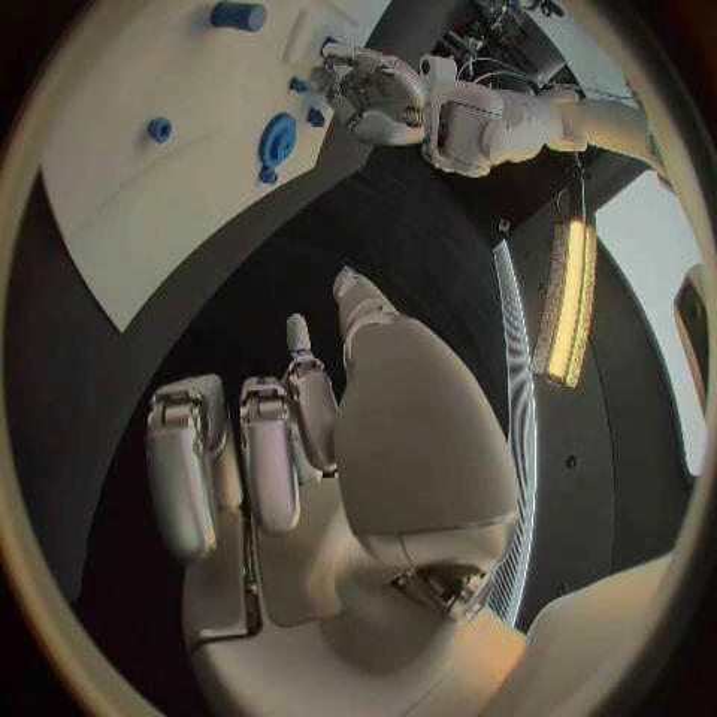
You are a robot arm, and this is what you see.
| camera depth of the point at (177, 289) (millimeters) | 193 |
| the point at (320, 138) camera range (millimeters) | 280 |
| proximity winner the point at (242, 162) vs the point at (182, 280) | point at (242, 162) |
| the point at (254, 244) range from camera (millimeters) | 329 |
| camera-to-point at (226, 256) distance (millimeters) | 266 |
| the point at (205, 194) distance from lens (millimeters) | 151 |
